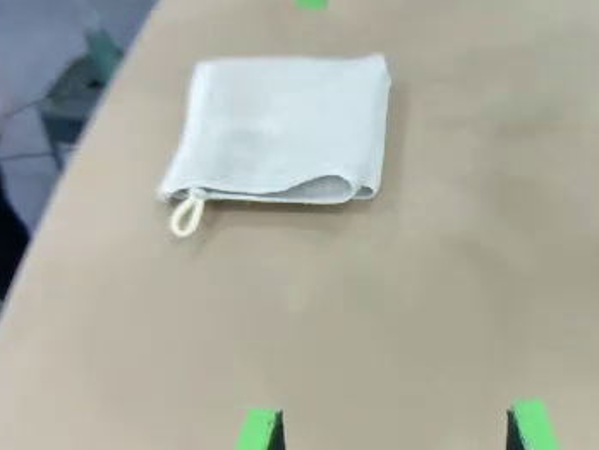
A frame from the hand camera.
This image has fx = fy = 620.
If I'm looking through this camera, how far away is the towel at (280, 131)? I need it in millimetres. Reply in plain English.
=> 575 mm.
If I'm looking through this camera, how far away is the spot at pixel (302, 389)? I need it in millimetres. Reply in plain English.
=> 410 mm.
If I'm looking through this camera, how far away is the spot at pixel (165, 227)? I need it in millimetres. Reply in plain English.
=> 522 mm.
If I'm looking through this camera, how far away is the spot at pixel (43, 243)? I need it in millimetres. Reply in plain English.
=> 533 mm.
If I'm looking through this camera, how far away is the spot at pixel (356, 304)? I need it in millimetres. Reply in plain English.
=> 447 mm.
